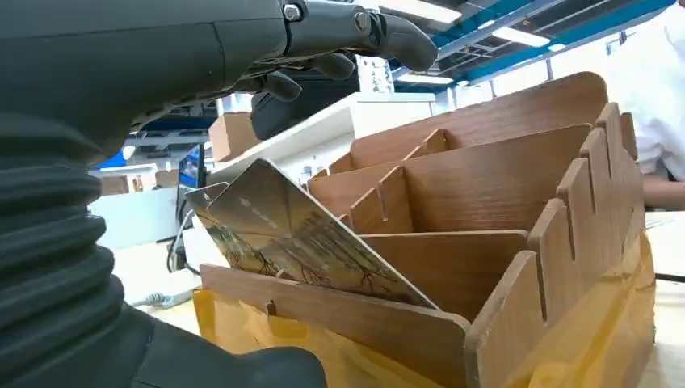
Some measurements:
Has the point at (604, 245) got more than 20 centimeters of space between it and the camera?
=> no
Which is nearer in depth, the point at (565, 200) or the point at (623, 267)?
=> the point at (565, 200)
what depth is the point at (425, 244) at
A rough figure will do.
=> 13 centimeters
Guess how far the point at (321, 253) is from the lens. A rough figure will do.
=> 11 centimeters
